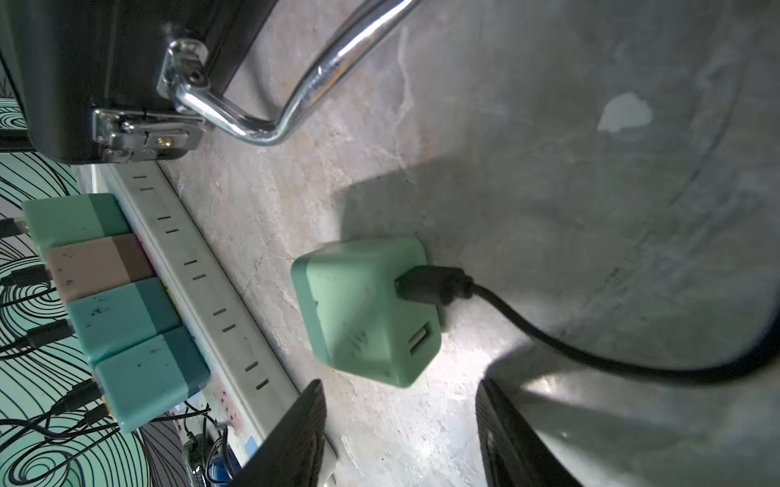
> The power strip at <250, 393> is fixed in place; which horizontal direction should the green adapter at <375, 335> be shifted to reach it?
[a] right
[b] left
b
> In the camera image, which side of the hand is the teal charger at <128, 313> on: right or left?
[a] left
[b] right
a
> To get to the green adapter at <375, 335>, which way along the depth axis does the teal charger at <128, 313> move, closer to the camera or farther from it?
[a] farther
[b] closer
b
